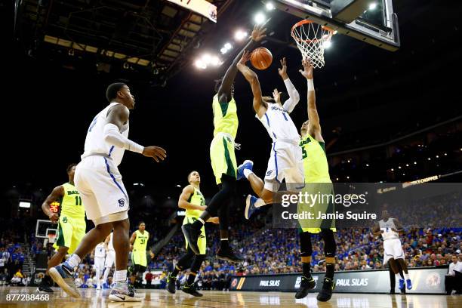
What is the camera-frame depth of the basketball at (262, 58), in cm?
528.9
